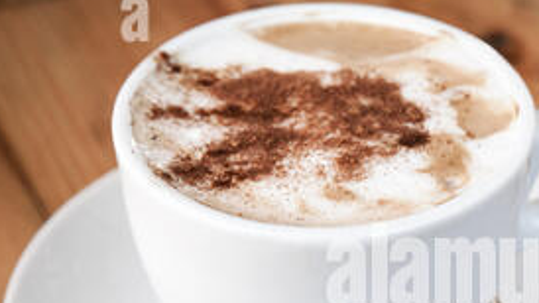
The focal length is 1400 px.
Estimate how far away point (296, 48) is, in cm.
35.1
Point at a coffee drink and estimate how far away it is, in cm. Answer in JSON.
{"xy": [327, 119], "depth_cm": 32.5}
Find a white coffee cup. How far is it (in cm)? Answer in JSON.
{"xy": [290, 264], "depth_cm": 28.7}
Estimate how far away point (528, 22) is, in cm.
47.6
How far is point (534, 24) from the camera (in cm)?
47.6
